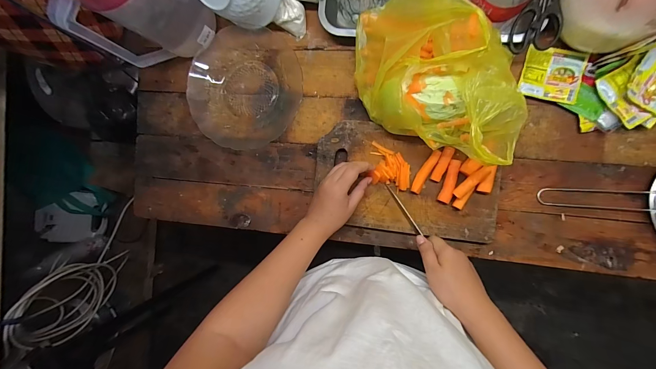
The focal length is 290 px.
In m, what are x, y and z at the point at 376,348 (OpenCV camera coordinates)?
(0.038, 0.129, 0.230)

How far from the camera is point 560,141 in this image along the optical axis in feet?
1.526

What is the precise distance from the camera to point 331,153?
50.9 centimetres

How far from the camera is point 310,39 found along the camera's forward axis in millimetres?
533

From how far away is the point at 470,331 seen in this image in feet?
1.151

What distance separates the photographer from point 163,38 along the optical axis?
0.514 meters

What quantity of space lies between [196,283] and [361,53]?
4.000 feet

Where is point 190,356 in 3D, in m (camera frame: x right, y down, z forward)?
(-0.139, 0.175, 0.296)

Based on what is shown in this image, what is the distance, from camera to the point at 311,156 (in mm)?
537

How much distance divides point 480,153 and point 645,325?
54.58 inches

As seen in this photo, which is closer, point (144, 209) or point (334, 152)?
point (334, 152)

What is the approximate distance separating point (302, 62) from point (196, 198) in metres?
0.328

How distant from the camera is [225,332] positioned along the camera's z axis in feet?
1.053

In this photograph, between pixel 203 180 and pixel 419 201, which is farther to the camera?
pixel 203 180

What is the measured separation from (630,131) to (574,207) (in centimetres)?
13.8

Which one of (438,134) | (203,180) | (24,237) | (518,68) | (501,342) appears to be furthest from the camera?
(24,237)

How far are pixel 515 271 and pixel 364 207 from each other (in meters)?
0.964

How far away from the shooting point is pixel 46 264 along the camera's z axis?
1075 millimetres

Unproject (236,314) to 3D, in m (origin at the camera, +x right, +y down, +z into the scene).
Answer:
(-0.107, 0.152, 0.341)

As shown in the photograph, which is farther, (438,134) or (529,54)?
(529,54)

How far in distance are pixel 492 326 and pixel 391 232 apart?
0.195 metres

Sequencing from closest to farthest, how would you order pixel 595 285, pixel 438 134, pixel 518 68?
pixel 438 134, pixel 518 68, pixel 595 285

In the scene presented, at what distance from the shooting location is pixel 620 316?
3.702 ft
